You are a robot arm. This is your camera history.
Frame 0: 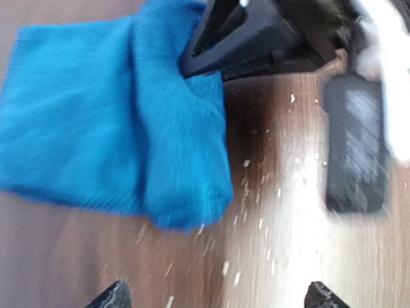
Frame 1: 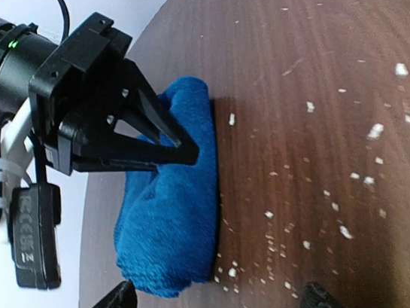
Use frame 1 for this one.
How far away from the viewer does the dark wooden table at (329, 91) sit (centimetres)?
12.0

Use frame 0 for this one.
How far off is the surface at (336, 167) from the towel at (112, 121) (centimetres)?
14.3

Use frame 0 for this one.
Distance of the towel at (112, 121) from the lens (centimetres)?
16.6

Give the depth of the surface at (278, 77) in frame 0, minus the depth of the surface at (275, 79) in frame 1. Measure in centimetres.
3.4

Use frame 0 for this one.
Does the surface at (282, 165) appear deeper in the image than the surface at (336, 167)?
Yes.

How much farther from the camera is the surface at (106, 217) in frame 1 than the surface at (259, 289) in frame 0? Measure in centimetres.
23.1

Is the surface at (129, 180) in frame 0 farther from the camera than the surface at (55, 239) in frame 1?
Yes.

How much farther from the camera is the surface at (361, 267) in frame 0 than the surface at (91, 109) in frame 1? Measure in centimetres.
2.0

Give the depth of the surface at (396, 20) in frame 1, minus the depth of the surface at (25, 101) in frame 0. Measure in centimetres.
-7.9

